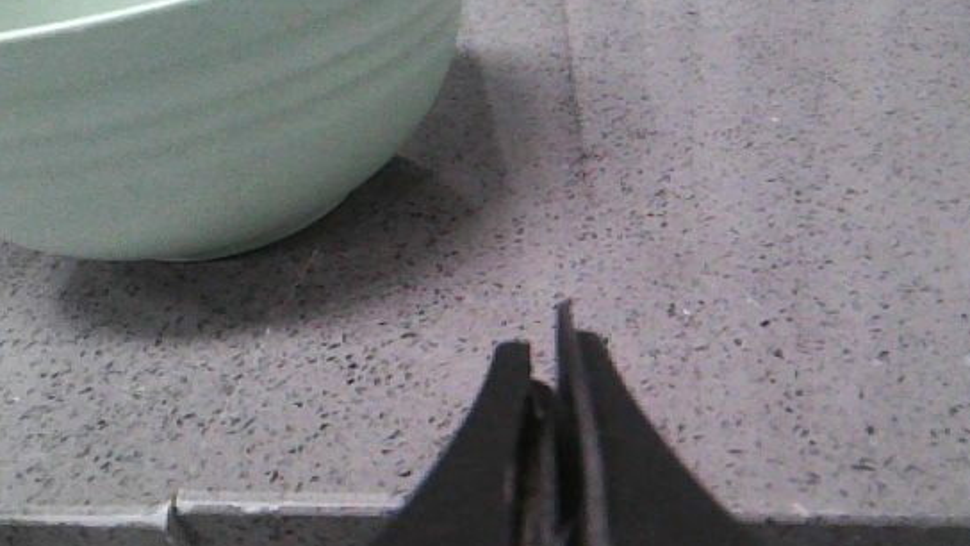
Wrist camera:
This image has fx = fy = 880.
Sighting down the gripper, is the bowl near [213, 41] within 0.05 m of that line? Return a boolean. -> false
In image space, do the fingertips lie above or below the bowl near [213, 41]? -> below
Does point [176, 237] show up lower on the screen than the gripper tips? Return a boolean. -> false
